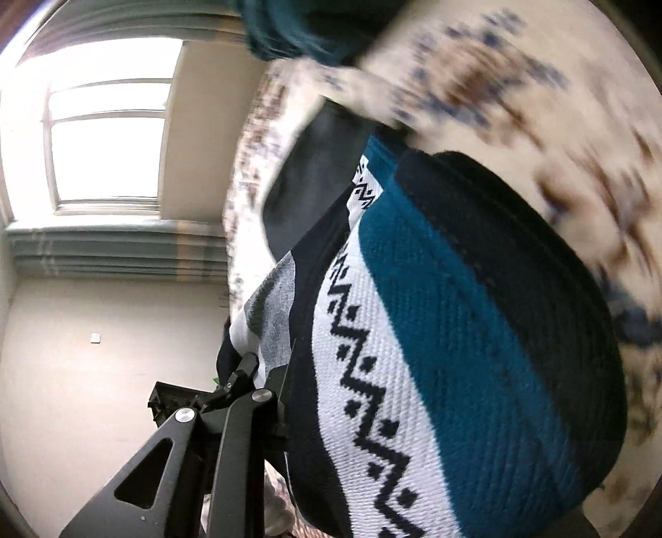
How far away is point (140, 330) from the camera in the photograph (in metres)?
1.590

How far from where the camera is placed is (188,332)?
1.781m

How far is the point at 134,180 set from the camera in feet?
4.566

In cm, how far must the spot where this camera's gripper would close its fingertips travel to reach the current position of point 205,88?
155.4

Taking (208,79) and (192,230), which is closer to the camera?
(208,79)

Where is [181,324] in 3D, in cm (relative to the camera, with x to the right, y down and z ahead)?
(-123.8, 38.8, 179.0)

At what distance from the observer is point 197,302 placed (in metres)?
1.956

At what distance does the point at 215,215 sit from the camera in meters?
1.744

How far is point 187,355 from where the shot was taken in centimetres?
168.4

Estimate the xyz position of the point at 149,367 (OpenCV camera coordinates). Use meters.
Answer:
(-1.406, 0.698, 1.497)

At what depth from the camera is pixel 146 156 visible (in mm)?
1302

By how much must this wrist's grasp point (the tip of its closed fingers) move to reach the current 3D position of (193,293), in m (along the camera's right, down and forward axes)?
(-1.209, 0.106, 1.852)

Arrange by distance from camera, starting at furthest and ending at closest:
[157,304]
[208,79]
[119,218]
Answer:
1. [157,304]
2. [119,218]
3. [208,79]

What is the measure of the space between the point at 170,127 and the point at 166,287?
135.6 centimetres

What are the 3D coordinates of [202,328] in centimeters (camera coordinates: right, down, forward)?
(-106.4, 42.1, 185.5)

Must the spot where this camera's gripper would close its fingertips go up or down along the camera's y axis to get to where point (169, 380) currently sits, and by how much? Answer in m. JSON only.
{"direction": "down", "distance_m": 0.749}

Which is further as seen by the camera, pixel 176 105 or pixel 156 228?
pixel 156 228

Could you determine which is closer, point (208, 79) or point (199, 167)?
point (208, 79)

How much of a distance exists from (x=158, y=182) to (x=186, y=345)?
1.247 meters

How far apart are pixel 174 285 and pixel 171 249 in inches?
15.22

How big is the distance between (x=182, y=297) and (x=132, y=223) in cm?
78.7

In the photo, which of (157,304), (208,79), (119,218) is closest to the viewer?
(208,79)

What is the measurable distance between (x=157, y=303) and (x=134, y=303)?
22.9 cm

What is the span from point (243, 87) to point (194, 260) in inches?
54.43

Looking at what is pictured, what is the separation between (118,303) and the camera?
159.0cm

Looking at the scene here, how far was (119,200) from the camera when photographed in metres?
1.390
